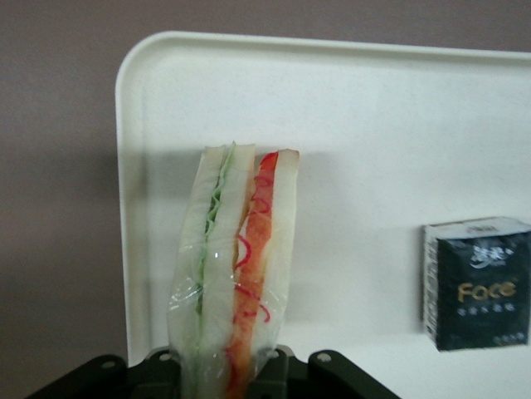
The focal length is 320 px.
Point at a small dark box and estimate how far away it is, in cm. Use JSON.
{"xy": [474, 283], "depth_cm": 19.7}
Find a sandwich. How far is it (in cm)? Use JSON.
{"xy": [236, 275], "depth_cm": 12.1}
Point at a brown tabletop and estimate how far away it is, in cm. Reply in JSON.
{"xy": [58, 209], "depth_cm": 20.4}
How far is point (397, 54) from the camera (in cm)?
18.3
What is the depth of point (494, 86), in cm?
18.7
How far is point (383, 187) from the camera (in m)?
0.199
